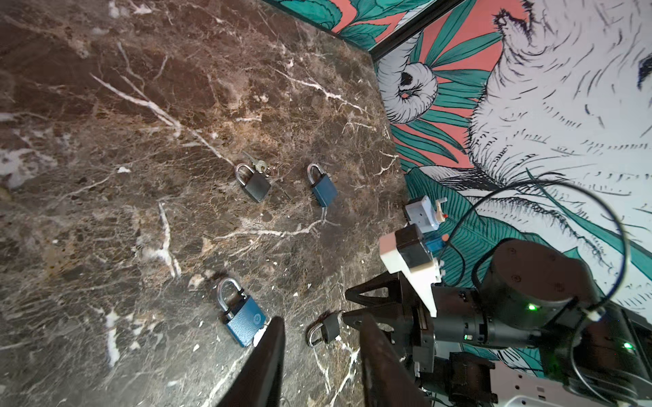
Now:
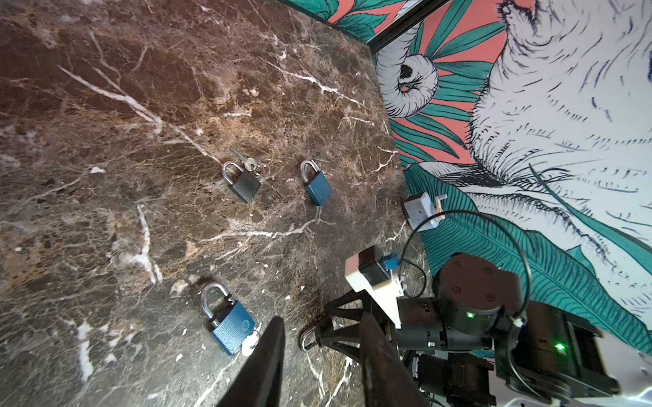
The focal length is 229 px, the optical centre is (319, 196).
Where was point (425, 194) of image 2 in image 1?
[425, 197]
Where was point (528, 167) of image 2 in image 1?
[525, 171]
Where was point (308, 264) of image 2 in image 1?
[314, 263]
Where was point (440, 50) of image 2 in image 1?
[439, 59]
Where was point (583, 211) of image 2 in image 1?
[579, 214]
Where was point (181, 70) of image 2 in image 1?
[198, 78]
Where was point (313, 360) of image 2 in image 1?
[320, 356]
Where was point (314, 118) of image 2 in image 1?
[319, 123]
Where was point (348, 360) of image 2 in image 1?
[353, 357]
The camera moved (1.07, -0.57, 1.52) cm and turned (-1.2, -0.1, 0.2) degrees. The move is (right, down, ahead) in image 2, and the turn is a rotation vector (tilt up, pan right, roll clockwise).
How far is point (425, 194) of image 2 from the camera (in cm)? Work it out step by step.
Match in image 1: (425, 197)
Lens distortion: small
Without the rotation = (425, 197) rotated by (1.2, 0.1, -0.2) degrees = (425, 192)
Disparity in y = 192 - 194 = -2 px, too small to triangulate
Estimated depth ≈ 60.3 cm
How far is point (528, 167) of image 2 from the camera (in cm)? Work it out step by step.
Match in image 1: (525, 171)
Lens distortion: small
Without the rotation = (525, 171) rotated by (1.2, 0.1, -0.2) degrees = (526, 165)
Disparity in x = 526 - 528 = -2 px, too small to triangulate
Estimated depth ≈ 55.1 cm
